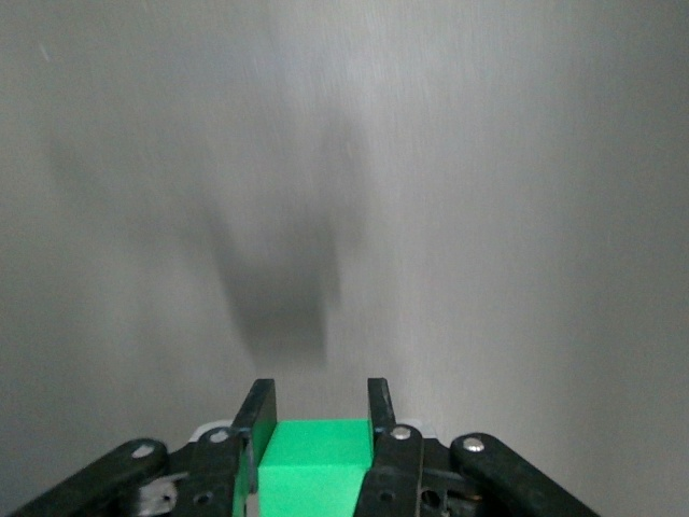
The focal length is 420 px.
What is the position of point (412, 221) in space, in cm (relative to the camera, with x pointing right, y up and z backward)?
(3.1, 2.0, -19.9)

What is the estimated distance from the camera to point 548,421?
226 mm

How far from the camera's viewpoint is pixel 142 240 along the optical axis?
0.644 ft

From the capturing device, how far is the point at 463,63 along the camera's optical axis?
186mm

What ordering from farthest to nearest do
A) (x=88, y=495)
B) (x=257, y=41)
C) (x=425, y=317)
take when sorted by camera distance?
(x=425, y=317)
(x=257, y=41)
(x=88, y=495)

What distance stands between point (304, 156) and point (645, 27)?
0.163 metres

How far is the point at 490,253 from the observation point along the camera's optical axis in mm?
205

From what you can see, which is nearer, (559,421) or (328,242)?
(328,242)

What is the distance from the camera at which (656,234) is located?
0.206m

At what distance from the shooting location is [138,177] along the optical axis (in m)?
0.190

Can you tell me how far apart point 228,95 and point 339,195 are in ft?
0.217

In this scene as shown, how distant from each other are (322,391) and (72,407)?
128 millimetres

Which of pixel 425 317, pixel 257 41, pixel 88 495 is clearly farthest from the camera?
pixel 425 317

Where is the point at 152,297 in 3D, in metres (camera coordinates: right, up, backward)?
(-0.095, -0.017, -0.202)

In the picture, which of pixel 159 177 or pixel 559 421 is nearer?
pixel 159 177

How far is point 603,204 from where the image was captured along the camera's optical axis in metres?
0.201

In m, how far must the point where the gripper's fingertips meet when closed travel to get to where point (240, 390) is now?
0.068

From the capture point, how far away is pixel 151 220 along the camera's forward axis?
7.65 inches

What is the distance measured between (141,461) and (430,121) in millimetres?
169

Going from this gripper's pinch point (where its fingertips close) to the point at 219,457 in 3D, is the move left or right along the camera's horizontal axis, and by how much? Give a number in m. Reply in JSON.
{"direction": "left", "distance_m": 0.023}

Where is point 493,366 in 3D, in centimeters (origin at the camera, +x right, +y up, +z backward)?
(7.6, -5.4, -21.8)

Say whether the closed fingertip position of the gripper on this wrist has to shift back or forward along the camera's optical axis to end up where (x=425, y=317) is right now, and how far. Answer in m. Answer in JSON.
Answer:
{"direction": "forward", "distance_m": 0.046}

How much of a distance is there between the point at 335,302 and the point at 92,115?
139 mm

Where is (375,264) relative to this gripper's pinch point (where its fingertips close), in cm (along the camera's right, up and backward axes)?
(2.4, 6.2, -3.9)

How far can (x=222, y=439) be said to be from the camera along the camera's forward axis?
0.116 m

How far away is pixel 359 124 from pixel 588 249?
12.9cm

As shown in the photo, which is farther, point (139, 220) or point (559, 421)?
point (559, 421)
